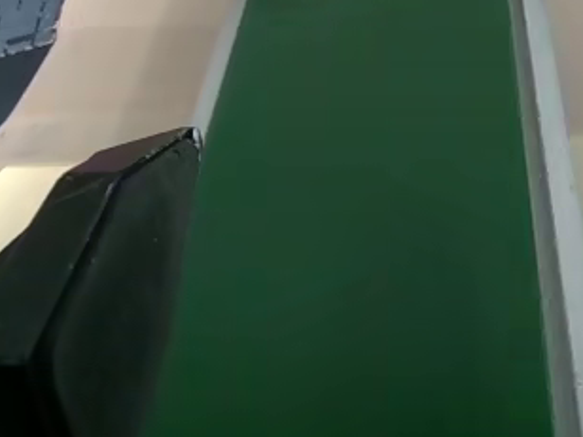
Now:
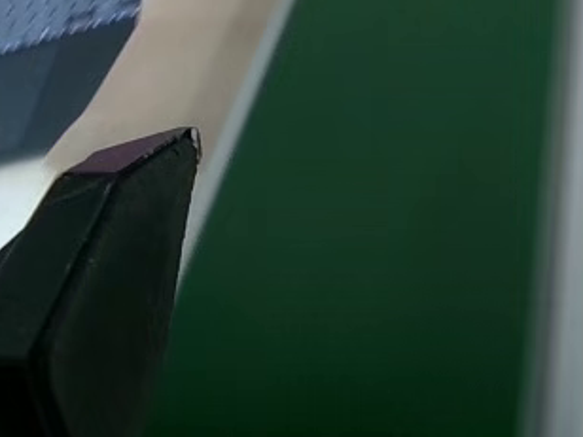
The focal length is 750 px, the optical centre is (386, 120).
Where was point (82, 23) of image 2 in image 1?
out of view
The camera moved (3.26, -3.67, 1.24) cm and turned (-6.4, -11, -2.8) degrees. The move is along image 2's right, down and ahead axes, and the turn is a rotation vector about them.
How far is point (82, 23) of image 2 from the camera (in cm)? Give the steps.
In image 1: out of view, so can't triangulate
Depth: about 46.0 cm
